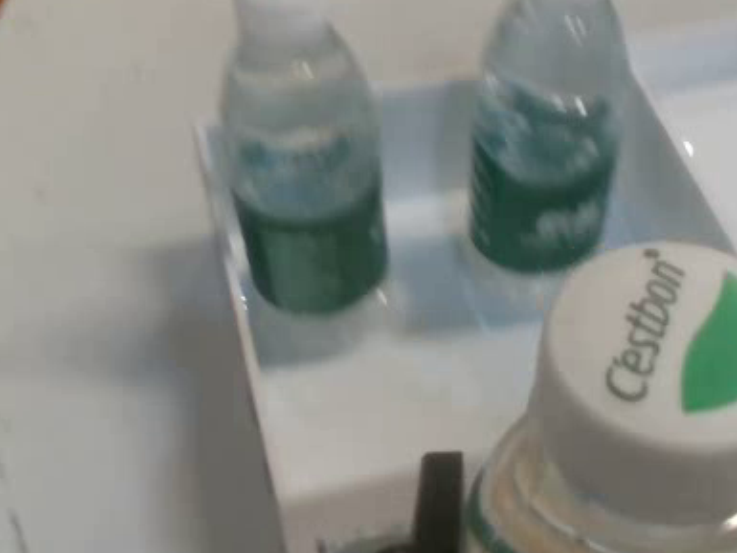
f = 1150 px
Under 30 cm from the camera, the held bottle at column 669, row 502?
Yes.
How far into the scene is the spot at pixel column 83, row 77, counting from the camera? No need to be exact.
63 cm.
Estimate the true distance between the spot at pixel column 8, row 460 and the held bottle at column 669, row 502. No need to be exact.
39 cm.
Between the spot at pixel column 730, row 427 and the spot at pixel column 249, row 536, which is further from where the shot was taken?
The spot at pixel column 249, row 536.
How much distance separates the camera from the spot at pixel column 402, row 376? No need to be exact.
49 cm.
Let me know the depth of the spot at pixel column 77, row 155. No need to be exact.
59 cm.
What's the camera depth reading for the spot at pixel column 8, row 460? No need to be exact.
48 cm.
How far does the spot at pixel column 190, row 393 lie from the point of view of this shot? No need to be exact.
50 cm.
